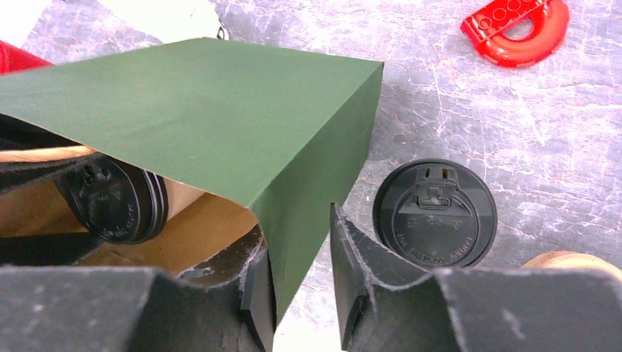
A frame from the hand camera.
required lateral move for the black lid @ [435, 208]: right
the black lid @ [435, 208] ahead of fingertips along the approach axis: 1.9 inches
